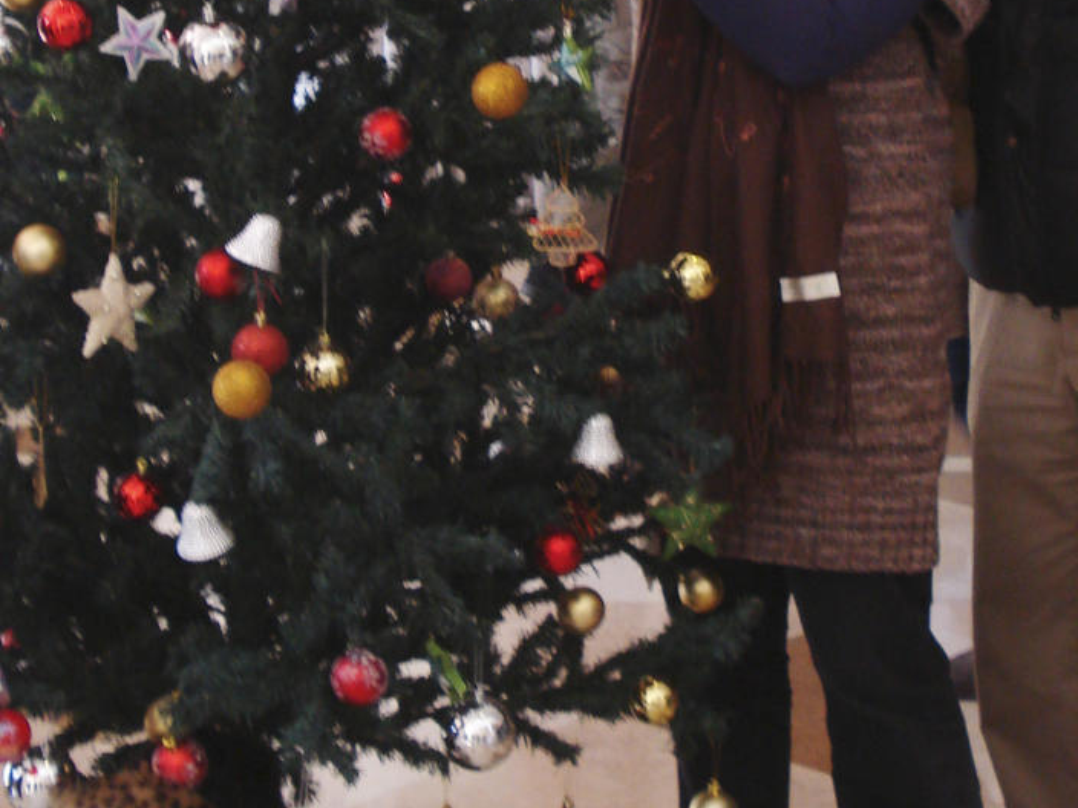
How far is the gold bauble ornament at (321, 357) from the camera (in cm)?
170.9
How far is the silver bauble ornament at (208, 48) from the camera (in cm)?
167.0
